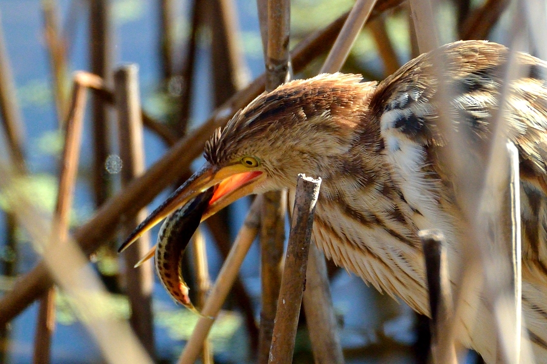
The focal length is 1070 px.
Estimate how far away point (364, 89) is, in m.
0.366
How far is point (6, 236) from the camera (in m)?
0.609
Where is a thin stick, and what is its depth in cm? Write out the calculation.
Location: (129, 173)
Edge pixels: (124, 67), (151, 355)
Size in pixels = √((151 − 124)² + (355 − 67)²) = 289 px
Actual size ≈ 12.5 cm
Depth = focal length × actual size / size in pixels = 1070 × 12.5 / 289 = 46.3 cm
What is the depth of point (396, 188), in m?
0.347
